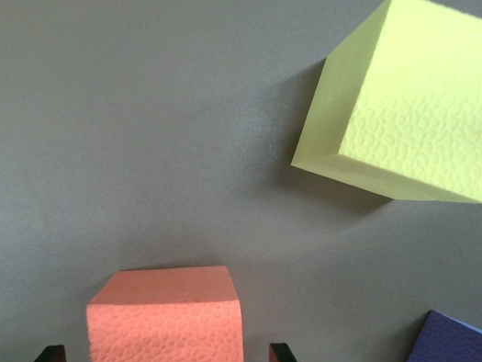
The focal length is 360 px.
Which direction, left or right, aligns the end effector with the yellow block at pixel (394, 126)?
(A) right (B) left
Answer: A
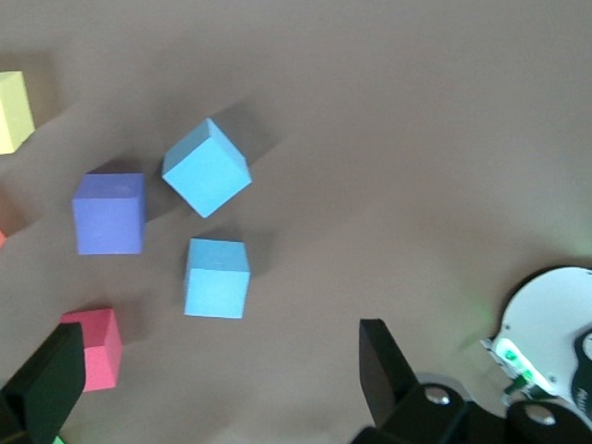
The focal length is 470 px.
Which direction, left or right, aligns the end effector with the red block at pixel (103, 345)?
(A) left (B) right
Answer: A
